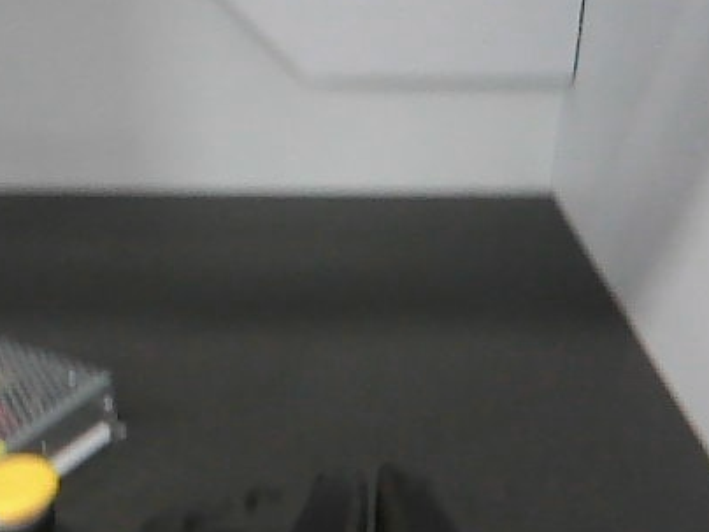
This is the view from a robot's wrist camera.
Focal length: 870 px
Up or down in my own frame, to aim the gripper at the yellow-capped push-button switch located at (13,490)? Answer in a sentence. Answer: You'd move down.
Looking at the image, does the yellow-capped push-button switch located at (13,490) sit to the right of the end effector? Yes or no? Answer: No.
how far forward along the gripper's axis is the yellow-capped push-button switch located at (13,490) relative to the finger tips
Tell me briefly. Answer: The yellow-capped push-button switch located at (13,490): 0.226 m.
